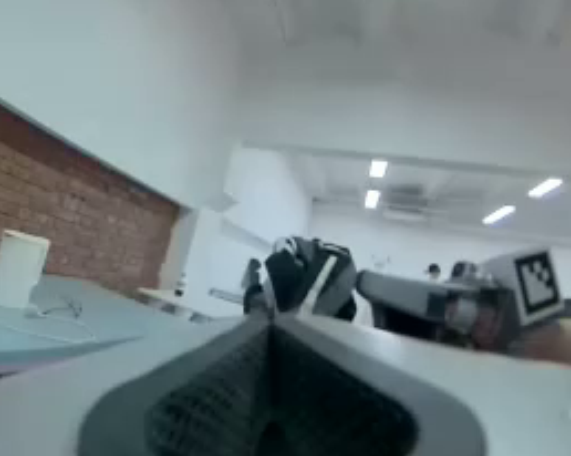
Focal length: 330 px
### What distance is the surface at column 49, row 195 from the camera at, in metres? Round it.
1.42 metres.

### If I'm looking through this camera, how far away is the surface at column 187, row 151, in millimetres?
2384 millimetres.

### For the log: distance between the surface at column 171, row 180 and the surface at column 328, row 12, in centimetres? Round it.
193 centimetres.

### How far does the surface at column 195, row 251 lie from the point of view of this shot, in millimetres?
2739 millimetres.

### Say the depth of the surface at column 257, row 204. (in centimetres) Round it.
430 centimetres.

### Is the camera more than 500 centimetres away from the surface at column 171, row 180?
No.

